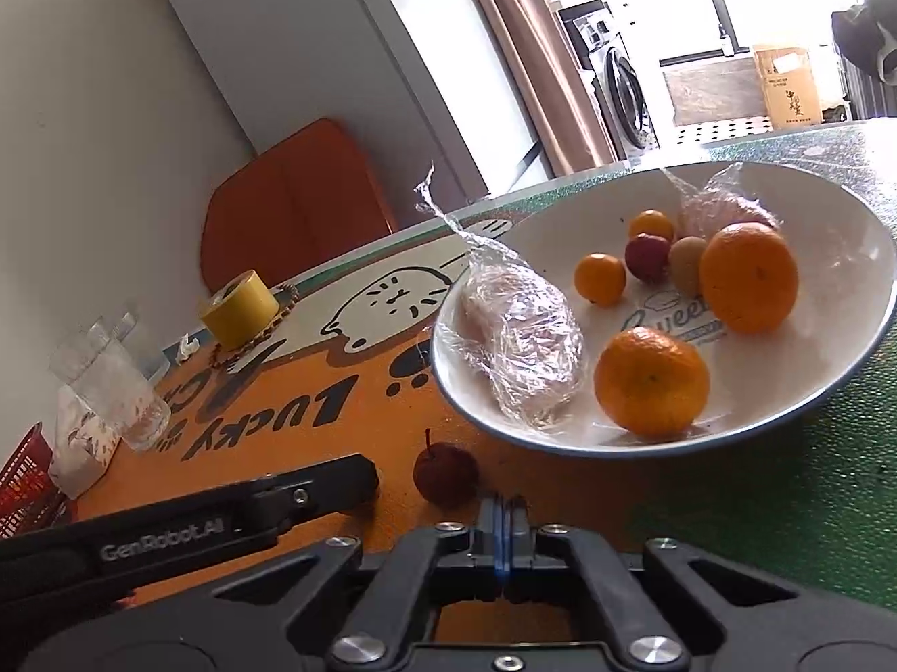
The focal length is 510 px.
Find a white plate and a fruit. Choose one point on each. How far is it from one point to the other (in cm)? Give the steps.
White plate: pixel (773, 375), depth ≈ 17.0 cm
Fruit: pixel (653, 381), depth ≈ 15.4 cm
Gap in the image plane ≈ 5.3 cm
Depth gap = 17.0 − 15.4 = 1.6 cm
Total distance = √(gap in the image plane² + depth gap²) = √(5.3² + 1.6²) = 5.5 cm
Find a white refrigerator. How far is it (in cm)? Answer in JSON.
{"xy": [367, 34], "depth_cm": 74.2}
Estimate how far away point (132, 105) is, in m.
0.740
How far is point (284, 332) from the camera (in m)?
0.430
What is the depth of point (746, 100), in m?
2.191
